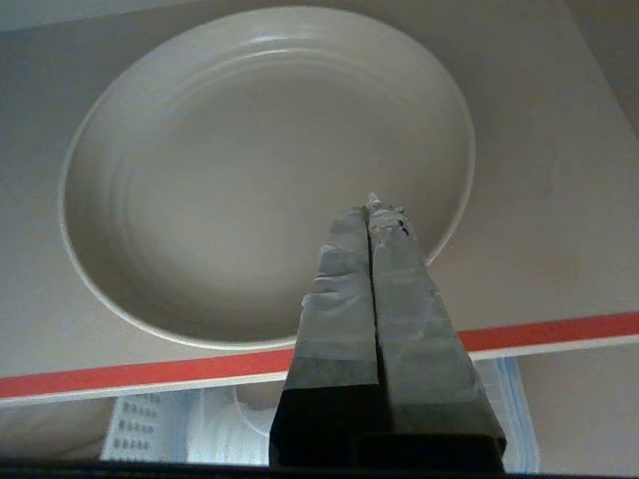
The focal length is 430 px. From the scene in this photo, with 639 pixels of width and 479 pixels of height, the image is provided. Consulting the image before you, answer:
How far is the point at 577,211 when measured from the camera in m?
0.209

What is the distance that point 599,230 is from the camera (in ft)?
0.666

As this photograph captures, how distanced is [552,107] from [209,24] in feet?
0.687

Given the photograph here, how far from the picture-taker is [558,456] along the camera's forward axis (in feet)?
1.124

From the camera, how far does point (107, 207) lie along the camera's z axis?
0.229 m

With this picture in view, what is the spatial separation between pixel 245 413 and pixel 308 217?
0.231m

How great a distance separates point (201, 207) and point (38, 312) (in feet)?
0.322

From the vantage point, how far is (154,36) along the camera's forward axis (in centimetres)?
30.7

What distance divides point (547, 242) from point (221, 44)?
222 mm

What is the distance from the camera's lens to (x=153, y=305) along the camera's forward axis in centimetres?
20.4

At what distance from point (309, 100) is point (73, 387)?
20.0 cm

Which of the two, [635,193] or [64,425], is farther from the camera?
[64,425]

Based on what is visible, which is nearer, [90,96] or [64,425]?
[90,96]

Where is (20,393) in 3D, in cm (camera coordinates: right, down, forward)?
(-14.2, 7.3, 20.5)

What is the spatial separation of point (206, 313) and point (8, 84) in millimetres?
239

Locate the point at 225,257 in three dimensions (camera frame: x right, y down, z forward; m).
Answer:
(-0.048, 0.009, 0.223)

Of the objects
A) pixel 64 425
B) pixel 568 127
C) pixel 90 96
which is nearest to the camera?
pixel 568 127

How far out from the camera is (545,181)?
0.220 meters

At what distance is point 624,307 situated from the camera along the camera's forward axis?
0.184 meters

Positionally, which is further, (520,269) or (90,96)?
(90,96)

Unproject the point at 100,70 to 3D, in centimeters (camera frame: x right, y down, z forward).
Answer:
(-15.0, -11.6, 29.7)

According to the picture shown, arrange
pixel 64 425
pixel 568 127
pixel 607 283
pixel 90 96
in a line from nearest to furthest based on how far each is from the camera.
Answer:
1. pixel 607 283
2. pixel 568 127
3. pixel 90 96
4. pixel 64 425

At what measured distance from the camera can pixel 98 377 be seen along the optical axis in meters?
0.203
